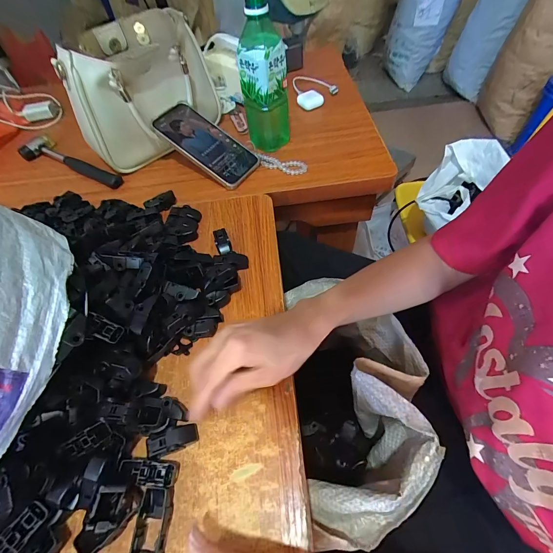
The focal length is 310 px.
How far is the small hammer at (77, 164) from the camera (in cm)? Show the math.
Opposite edges: (19, 148), (123, 182)
Physical span parallel to the image plane ~ 19.8 cm
Span in the image = sqrt((123 - 19)**2 + (182 - 148)**2) = 109 px
Distance from the camera = focal length * physical span / span in the image = 310 * 19.8 / 109 = 56.3 cm
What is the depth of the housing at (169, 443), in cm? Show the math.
Opposite edges: (146, 449), (197, 429)
Physical span parallel to the image plane ~ 5.1 cm
Span in the image = sqrt((197 - 146)**2 + (449 - 429)**2) = 55 px
Distance from the camera = focal length * physical span / span in the image = 310 * 5.1 / 55 = 28.7 cm
